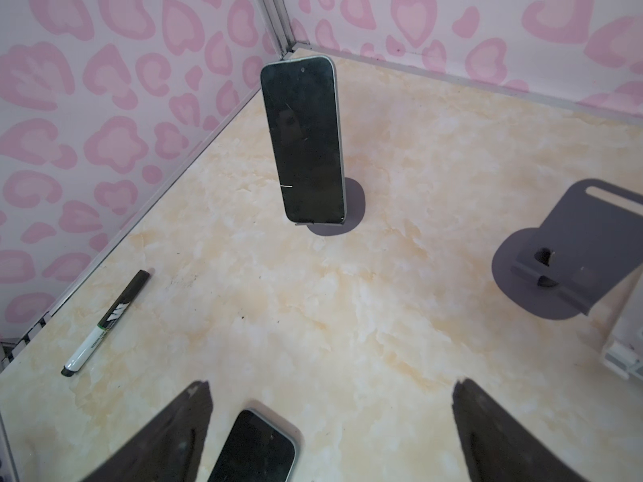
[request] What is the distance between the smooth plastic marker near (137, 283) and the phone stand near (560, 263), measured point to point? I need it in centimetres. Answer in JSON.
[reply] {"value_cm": 47.4}
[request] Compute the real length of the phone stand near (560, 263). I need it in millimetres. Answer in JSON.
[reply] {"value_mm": 123}
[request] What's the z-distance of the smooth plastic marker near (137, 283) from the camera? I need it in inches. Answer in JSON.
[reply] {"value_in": 14.6}
